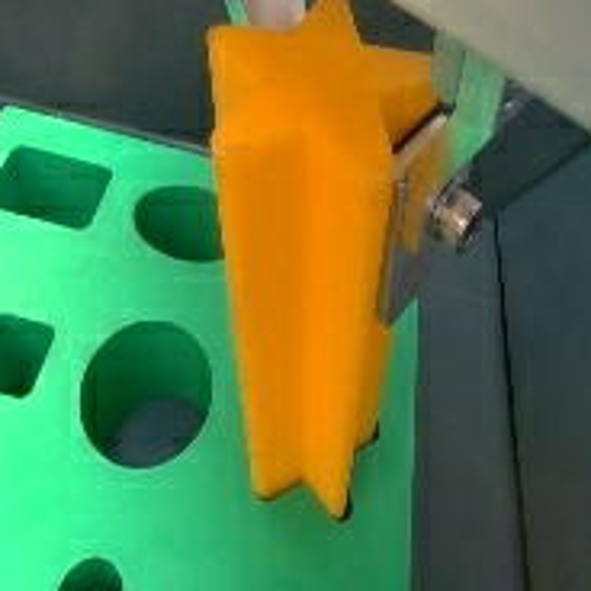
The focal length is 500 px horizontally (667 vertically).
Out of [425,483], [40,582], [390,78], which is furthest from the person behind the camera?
[425,483]

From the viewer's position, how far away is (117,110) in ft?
1.159

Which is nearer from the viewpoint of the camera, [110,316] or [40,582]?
[40,582]

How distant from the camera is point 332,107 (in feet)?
0.356

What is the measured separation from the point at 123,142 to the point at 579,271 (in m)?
0.260

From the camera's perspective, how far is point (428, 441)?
264mm

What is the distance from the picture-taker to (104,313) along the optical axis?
0.223 meters

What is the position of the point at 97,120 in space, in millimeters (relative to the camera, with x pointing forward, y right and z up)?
(358, -137, 91)

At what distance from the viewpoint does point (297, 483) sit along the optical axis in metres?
0.192

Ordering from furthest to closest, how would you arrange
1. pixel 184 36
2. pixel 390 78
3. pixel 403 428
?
pixel 184 36, pixel 403 428, pixel 390 78

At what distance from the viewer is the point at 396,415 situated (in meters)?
0.213

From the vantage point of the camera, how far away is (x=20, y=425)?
19.5 centimetres

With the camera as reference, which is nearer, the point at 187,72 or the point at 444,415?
the point at 444,415

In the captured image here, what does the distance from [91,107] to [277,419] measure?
0.269m

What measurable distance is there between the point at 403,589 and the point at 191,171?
18.6 centimetres

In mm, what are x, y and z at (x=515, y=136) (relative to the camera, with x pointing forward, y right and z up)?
(318, 141, 76)

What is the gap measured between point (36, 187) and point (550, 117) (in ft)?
0.994

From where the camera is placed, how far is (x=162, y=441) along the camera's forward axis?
24.2 centimetres

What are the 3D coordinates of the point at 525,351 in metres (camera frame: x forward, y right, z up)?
(0.285, 0.134, -0.025)

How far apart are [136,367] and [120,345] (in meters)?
0.016

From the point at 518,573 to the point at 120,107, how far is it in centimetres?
32.4

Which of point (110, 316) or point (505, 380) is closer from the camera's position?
point (110, 316)

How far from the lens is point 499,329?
1.000 ft
